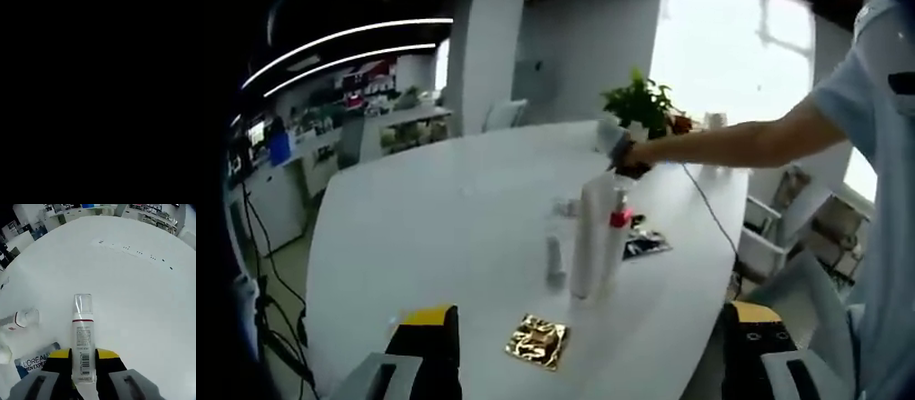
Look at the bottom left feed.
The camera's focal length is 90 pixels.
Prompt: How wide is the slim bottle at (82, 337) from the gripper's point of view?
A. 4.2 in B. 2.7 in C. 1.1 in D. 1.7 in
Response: C

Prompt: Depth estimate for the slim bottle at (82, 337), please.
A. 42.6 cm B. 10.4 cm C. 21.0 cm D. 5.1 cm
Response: B

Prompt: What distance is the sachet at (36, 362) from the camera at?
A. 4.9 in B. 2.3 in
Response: A

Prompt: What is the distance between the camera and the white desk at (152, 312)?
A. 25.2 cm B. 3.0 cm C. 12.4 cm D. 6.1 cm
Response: C

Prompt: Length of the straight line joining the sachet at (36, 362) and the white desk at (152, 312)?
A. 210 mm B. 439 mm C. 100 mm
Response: A

